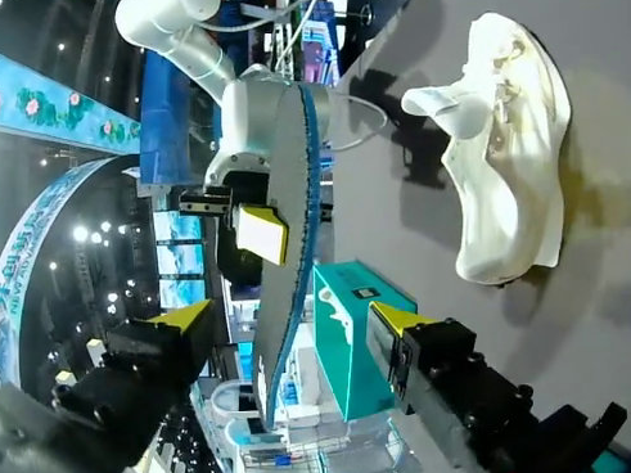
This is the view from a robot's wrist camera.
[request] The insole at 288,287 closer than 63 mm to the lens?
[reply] no
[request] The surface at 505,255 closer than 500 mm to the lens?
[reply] yes
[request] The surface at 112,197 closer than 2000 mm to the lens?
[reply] no
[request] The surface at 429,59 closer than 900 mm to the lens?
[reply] yes
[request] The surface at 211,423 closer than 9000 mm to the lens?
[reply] yes
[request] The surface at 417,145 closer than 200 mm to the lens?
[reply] no
